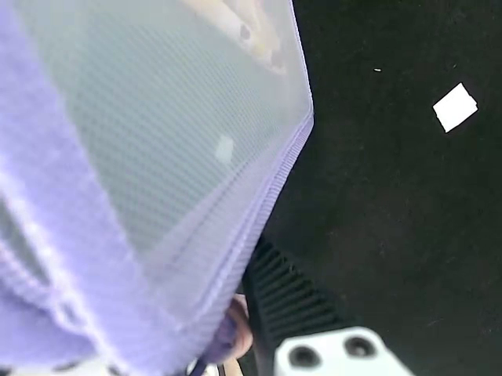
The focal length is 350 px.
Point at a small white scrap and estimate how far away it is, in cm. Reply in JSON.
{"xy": [455, 108], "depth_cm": 23.7}
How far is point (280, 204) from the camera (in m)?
0.255
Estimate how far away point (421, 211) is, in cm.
25.7
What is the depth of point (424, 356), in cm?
29.1
